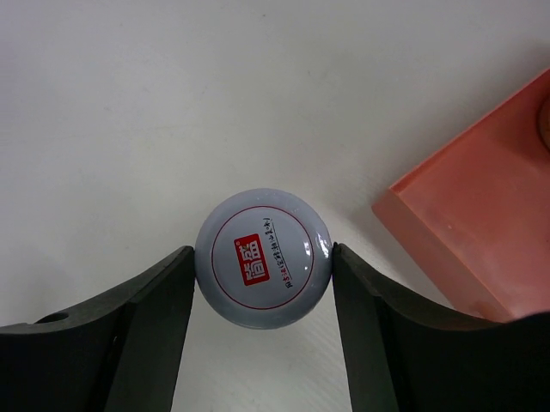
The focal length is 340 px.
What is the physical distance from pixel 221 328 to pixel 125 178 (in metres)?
0.137

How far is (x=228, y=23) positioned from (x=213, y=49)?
25mm

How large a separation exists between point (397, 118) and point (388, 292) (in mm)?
193

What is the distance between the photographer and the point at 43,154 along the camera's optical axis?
10.80 inches

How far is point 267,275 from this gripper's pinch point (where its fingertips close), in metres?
0.012

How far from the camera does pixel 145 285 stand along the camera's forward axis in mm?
98

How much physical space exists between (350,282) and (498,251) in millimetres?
169

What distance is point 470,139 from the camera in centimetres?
24.1

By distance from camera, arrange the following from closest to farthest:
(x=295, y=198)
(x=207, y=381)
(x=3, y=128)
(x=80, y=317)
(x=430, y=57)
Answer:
(x=80, y=317)
(x=295, y=198)
(x=207, y=381)
(x=430, y=57)
(x=3, y=128)

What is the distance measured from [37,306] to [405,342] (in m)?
0.284

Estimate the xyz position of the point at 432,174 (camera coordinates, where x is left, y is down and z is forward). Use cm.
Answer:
(-11.1, -2.4, 24.0)

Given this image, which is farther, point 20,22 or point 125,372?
point 20,22

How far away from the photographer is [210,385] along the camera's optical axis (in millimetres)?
234

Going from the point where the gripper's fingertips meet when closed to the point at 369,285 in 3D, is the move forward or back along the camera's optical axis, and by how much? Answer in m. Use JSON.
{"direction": "back", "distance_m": 0.053}

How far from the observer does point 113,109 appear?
274 mm

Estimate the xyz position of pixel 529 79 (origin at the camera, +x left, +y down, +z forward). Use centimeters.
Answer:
(-18.6, -9.5, 24.6)

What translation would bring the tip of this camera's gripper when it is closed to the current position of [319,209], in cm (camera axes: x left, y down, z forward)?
(-3.6, -1.9, 9.7)

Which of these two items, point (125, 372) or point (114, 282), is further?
point (114, 282)

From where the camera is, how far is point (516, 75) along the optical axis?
9.74 inches

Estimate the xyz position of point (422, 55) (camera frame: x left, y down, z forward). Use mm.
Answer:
(-111, -117, 257)

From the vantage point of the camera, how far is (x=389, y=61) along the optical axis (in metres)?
0.258

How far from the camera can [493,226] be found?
0.231 metres

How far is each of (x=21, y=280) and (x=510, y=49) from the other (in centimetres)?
41.1

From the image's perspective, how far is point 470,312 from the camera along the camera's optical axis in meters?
0.202

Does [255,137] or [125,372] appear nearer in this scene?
[125,372]

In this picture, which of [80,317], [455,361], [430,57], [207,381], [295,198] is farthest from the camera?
[430,57]

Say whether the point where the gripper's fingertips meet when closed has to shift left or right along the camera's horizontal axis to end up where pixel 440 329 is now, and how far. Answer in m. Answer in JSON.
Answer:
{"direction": "right", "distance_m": 0.032}
